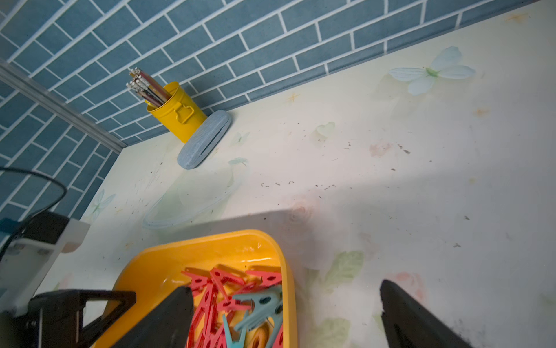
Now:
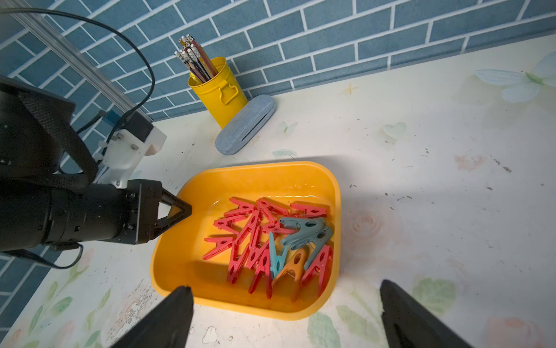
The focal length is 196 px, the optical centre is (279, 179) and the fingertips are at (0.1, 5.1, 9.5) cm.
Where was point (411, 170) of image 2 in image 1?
[336, 162]
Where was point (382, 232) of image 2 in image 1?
[311, 219]
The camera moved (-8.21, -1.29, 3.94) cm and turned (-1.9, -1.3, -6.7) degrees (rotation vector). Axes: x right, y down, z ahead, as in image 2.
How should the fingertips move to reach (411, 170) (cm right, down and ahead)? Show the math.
Same point in image 1: (336, 162)
Lens distortion: small
With the camera's turn undone = (336, 162) rotated by (1.9, 1.3, 6.7) degrees = (343, 162)
Parallax in x = 343 − 411 = -68 px
Pixels from centre = 343 − 279 = 64 px
Depth = (focal length × move right − pixels from centre × move ahead) ÷ parallax = (196 × (-8.21) − 64 × 3.94) ÷ (-68) = (-1609.16 − 252.16) ÷ (-68) = -1861.32 ÷ (-68) = 27.4 cm
Right of the camera = (x − centre x) × depth ÷ focal length = (411 − 279) × 27.4 ÷ 196 = 18.5 cm
Down from the camera = (y − centre y) × depth ÷ focal length = (170 − 179) × 27.4 ÷ 196 = -1.3 cm
Offset = (right, down, depth) − fingertips = (18.5, -1.3, 27.4) − (0.1, 5.1, 9.5) = (18.4, -6.4, 17.9) cm
Between the fingers? no
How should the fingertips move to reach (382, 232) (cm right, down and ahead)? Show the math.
Same point in image 1: (311, 219)
Lens distortion: small
With the camera's turn undone = (311, 219) rotated by (1.9, 1.3, 6.7) degrees = (311, 216)
Parallax in x = 311 − 382 = -71 px
Pixels from centre = 311 − 279 = 32 px
Depth = (focal length × move right − pixels from centre × move ahead) ÷ parallax = (196 × (-8.21) − 32 × 3.94) ÷ (-71) = (-1609.16 − 126.08) ÷ (-71) = -1735.24 ÷ (-71) = 24.4 cm
Right of the camera ≈ 12.7 cm
Down from the camera ≈ 6.1 cm
Offset = (right, down, depth) − fingertips = (12.7, 6.1, 24.4) − (0.1, 5.1, 9.5) = (12.6, 1.0, 14.9) cm
Between the fingers? no
